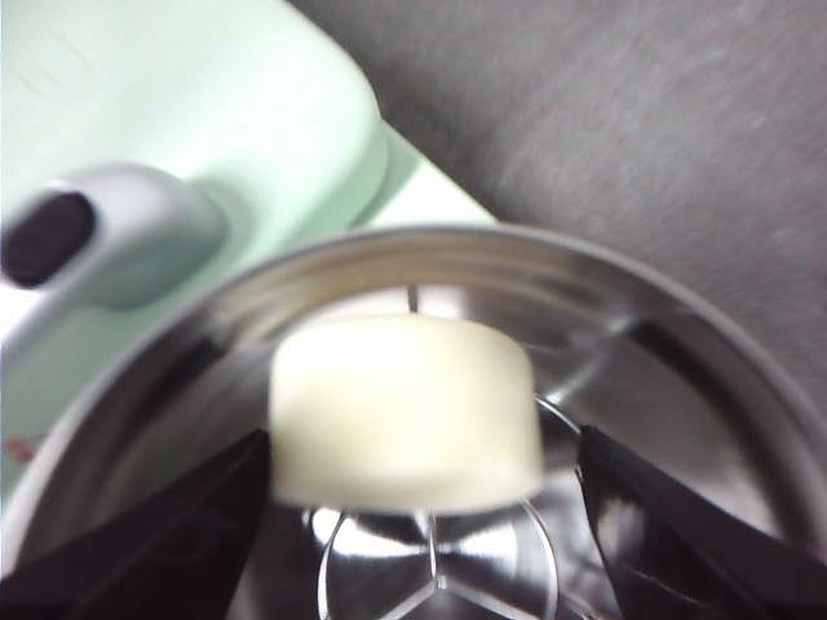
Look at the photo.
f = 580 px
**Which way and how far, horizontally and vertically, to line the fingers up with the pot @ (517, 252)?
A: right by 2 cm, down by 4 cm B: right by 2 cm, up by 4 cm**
B

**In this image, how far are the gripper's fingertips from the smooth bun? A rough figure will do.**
2 cm.

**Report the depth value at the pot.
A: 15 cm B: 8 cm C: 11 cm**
C

